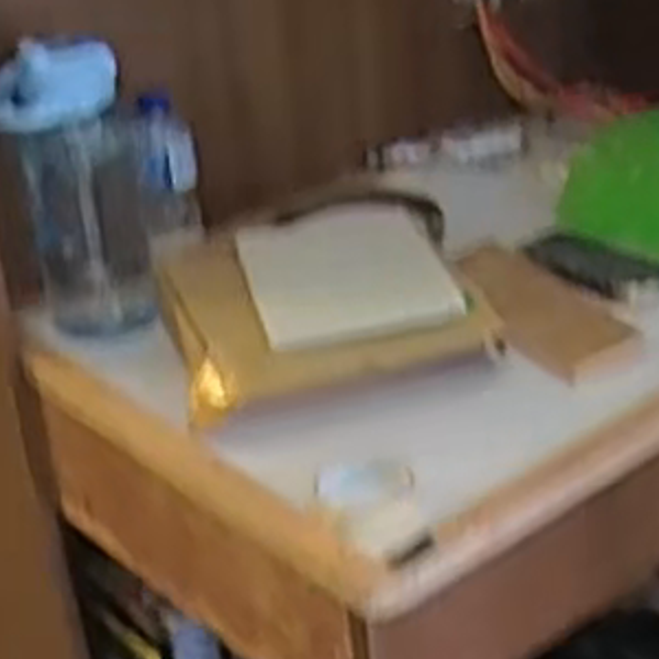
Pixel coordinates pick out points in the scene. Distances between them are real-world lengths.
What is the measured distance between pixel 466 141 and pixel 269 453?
627mm

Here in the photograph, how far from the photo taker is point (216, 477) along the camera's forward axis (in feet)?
3.997

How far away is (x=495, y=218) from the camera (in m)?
1.686

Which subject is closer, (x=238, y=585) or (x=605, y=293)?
(x=238, y=585)

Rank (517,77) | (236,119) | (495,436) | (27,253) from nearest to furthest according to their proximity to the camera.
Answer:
(495,436) < (27,253) < (236,119) < (517,77)

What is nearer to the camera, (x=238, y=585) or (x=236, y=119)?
(x=238, y=585)

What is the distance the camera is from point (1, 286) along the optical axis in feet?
4.619

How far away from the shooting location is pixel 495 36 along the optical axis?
68.31 inches

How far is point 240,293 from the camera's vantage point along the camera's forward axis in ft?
4.455

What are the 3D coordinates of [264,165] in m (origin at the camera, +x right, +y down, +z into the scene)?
(-0.067, -0.173, 1.616)

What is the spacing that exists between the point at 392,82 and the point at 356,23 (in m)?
0.078

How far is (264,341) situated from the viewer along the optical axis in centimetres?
128.8

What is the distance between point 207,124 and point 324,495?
1.731ft

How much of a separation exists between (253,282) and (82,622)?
458mm

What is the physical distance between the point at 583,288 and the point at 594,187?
156mm

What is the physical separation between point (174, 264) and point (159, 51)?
21.8cm

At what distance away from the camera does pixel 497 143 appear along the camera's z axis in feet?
5.632

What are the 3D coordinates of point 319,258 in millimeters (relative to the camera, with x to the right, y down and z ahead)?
(-8, -66, 1401)

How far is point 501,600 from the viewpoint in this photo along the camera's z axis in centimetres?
121.1

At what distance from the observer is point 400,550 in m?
1.133

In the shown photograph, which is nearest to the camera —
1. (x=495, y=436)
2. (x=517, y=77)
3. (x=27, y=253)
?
(x=495, y=436)

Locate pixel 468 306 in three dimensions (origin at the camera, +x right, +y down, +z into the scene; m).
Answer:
(0.123, -0.020, 1.324)

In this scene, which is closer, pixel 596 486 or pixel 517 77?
pixel 596 486
